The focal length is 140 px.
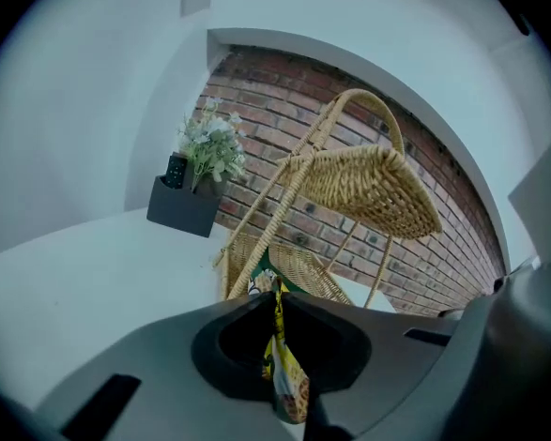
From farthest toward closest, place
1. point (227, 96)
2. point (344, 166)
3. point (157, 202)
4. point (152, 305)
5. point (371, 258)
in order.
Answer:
1. point (371, 258)
2. point (227, 96)
3. point (157, 202)
4. point (152, 305)
5. point (344, 166)

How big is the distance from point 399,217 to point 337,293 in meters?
0.21

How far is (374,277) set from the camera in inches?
20.89

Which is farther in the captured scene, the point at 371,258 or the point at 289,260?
the point at 371,258

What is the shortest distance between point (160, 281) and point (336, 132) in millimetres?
615

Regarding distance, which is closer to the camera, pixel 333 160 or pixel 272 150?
pixel 333 160

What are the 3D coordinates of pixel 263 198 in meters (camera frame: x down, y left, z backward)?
(-0.029, 0.016, -0.182)

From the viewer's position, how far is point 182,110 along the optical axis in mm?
409

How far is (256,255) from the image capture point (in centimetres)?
11.8

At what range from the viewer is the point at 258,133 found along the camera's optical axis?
45.8cm

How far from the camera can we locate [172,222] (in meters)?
0.29

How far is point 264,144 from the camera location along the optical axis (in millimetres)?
465

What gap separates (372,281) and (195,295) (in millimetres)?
681

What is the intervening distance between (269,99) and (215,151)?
0.33 m

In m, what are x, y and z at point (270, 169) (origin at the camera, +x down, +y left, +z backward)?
(-0.179, 0.016, -0.482)

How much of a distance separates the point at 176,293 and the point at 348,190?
0.23 m

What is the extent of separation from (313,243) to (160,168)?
667mm

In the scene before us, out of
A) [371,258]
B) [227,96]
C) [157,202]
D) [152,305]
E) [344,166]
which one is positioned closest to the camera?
[344,166]

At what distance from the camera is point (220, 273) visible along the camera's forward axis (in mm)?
237

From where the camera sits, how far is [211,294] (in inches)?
7.40

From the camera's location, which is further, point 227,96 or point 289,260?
point 227,96

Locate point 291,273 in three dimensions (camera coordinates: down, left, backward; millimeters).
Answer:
(113, -34, -290)

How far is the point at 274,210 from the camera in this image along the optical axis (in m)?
0.51
